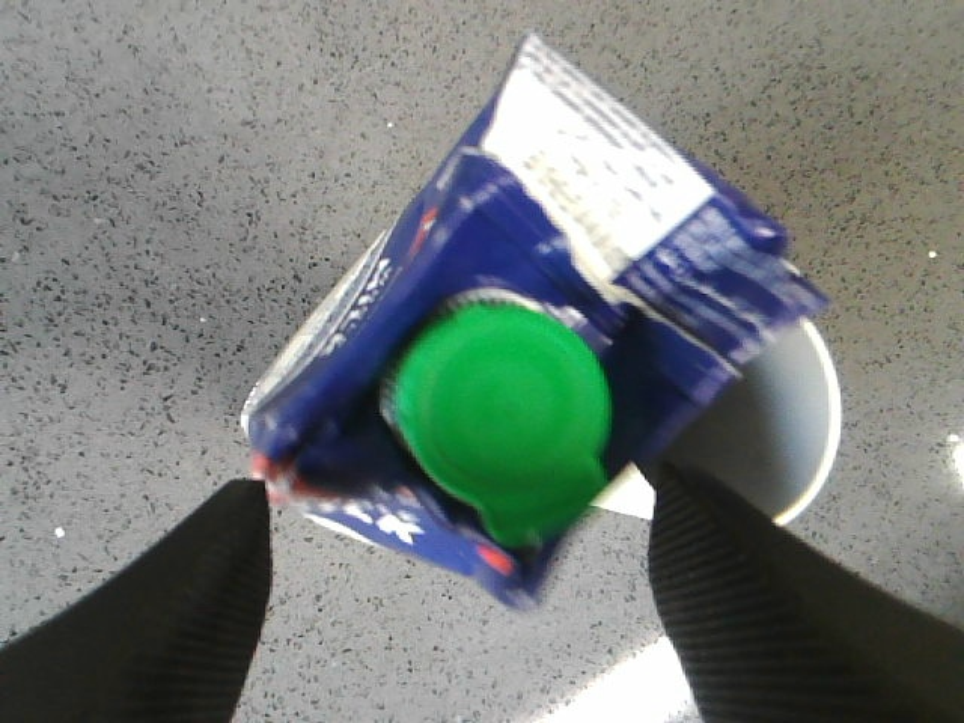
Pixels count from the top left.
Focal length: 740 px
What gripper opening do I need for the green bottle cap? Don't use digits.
four centimetres
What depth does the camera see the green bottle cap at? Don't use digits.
eleven centimetres
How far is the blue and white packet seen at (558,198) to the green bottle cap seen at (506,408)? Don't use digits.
three centimetres
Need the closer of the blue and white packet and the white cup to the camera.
the blue and white packet
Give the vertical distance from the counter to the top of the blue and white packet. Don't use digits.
twenty-two centimetres
